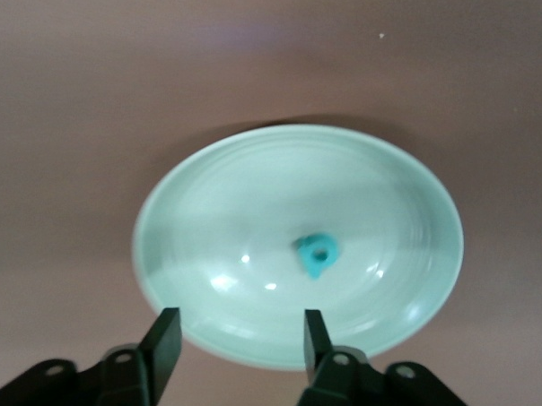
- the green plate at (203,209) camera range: 219 mm
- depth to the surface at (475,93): 178 mm
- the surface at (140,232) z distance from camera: 215 mm
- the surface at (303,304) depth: 262 mm
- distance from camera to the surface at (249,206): 216 mm
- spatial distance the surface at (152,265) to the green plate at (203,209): 57 mm
